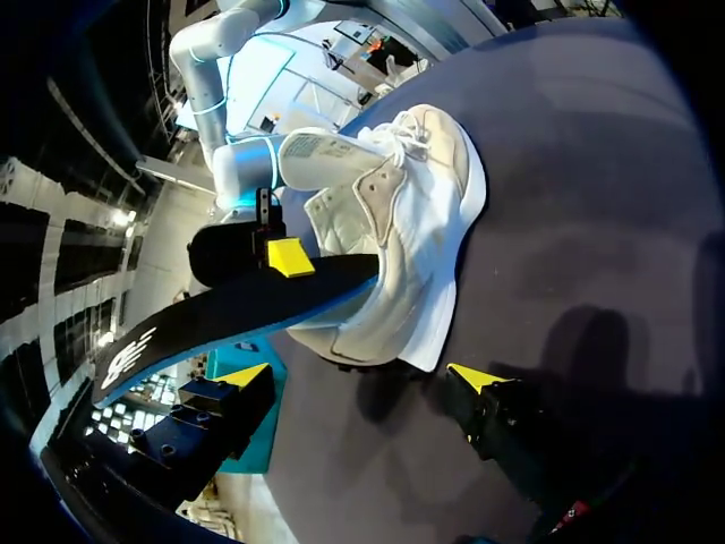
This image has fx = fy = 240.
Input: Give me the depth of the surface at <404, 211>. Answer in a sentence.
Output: It's 152 mm away.
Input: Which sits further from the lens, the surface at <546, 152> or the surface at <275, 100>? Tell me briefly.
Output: The surface at <275, 100>, by depth.
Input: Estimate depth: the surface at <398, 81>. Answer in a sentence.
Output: The camera is 1698 mm from the surface at <398, 81>.
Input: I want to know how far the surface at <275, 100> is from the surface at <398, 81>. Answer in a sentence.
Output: I get 2008 mm.
